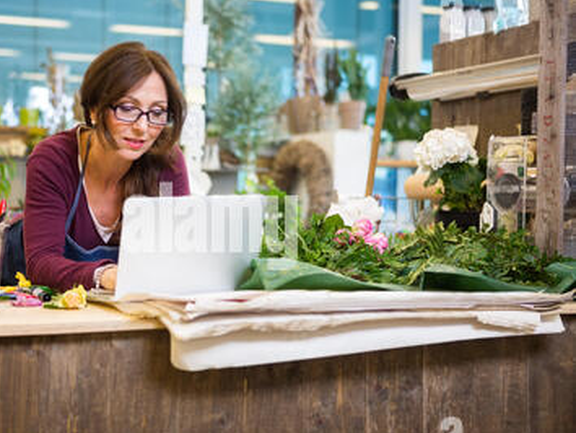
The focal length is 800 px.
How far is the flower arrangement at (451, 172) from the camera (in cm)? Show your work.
Endpoints: (449, 127), (449, 209)
Real size: about 22.0 cm
Apparent size = 209 - 127 = 82 px
Distance from the camera = focal length * real size / apparent size = 800 * 22.0 / 82 = 214.6 cm
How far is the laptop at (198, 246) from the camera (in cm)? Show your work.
Endpoints: (119, 248), (262, 243)
Real size: about 24.1 cm
Apparent size = sqrt((262 - 119)^2 + (248 - 243)^2) = 143 px
Distance from the camera = focal length * real size / apparent size = 800 * 24.1 / 143 = 134.8 cm
